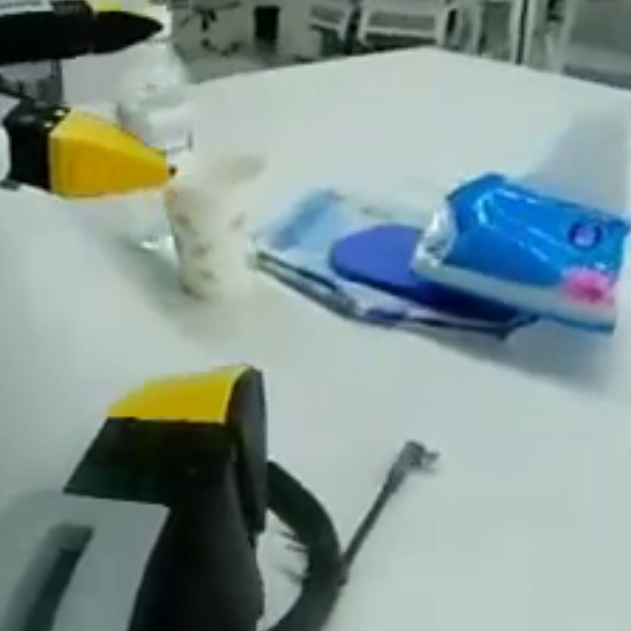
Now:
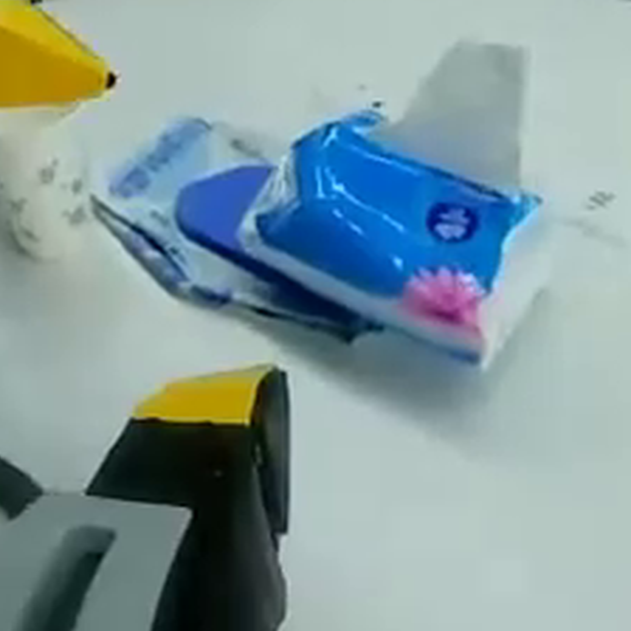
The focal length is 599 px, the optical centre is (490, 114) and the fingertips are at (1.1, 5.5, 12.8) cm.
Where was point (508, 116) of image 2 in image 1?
[621, 163]
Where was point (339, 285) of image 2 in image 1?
[510, 287]
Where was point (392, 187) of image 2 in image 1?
[542, 215]
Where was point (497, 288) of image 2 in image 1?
[622, 276]
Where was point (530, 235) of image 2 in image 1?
out of view
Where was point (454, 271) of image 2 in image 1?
[592, 267]
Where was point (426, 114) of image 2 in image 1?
[562, 163]
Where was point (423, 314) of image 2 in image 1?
[576, 296]
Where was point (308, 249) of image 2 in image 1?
[485, 262]
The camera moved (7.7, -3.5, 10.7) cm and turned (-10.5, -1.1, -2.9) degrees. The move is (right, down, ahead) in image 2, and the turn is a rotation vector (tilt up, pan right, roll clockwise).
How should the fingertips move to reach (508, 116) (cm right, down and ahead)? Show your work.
Match in image 1: (621, 163)
Lens distortion: small
Corrected for the turn = (621, 163) rotated by (10.5, 1.1, 2.9) degrees = (633, 60)
Disparity in x = 633 − 508 = 125 px
Pixels from centre = 633 − 490 = 143 px
Depth = (focal length × move right − pixels from centre × move ahead) ÷ disparity = (599 × 7.7 − 143 × 10.7) ÷ 125 = (4612.3 − 1530.1) ÷ 125 = 3082.2 ÷ 125 = 24.7 cm
Right of the camera = (x − centre x) × depth ÷ focal length = (508 − 490) × 24.7 ÷ 599 = 0.7 cm
Down from the camera = (y − centre y) × depth ÷ focal length = (116 − 114) × 24.7 ÷ 599 = 0.1 cm
Offset = (right, down, depth) − fingertips = (0.7, 0.1, 24.7) − (1.1, 5.5, 12.8) = (-0.4, -5.4, 11.9) cm
Would the fingertips close on that exact spot? no
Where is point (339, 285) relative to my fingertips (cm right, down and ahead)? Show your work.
Match in image 1: (510, 287)
Lens distortion: small
Corrected for the turn = (510, 287) rotated by (10.5, 1.1, 2.9) degrees = (515, 174)
Disparity in x = 515 − 339 = 176 px
Pixels from centre = 515 − 490 = 25 px
Depth = (focal length × move right − pixels from centre × move ahead) ÷ disparity = (599 × 7.7 − 25 × 10.7) ÷ 176 = (4612.3 − 267.5) ÷ 176 = 4344.8 ÷ 176 = 24.7 cm
Right of the camera ≈ -6.6 cm
Down from the camera ≈ 7.5 cm
Offset = (right, down, depth) − fingertips = (-6.6, 7.5, 24.7) − (1.1, 5.5, 12.8) = (-7.7, 2.0, 11.9) cm
Would the fingertips close on that exact spot? no
